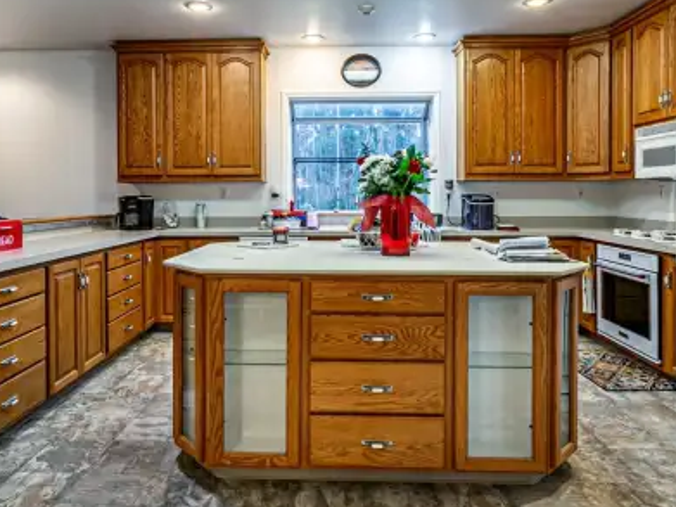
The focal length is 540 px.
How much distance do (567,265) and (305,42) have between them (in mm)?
3416

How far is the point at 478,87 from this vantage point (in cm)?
457

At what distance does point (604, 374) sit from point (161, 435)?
9.11 ft

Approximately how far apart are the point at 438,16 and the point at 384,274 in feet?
9.10

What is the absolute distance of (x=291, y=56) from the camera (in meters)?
4.90

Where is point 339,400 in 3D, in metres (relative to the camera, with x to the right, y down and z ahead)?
(0.00, 0.56, 2.14)

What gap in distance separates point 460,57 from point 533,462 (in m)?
3.52

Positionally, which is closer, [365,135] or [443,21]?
[443,21]

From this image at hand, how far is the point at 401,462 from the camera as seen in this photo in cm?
215

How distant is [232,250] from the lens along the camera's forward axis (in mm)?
2715

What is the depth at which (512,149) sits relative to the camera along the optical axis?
4.61 meters

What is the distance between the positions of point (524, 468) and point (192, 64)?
3934 millimetres

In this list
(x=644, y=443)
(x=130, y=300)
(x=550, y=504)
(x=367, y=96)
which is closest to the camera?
(x=550, y=504)

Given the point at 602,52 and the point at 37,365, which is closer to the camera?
the point at 37,365

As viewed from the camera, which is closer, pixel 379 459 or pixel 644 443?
pixel 379 459

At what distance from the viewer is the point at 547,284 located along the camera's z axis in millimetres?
2104

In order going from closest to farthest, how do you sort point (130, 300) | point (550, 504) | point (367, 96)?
point (550, 504) → point (130, 300) → point (367, 96)

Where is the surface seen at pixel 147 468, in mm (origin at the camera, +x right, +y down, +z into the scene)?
(-818, 911, 2359)

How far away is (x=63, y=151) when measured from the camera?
497cm

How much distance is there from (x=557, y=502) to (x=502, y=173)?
305cm

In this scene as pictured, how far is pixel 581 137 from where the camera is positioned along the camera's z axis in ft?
14.7

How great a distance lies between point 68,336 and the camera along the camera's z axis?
10.2 ft

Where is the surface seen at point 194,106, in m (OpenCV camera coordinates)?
(-1.25, -1.28, 4.55)
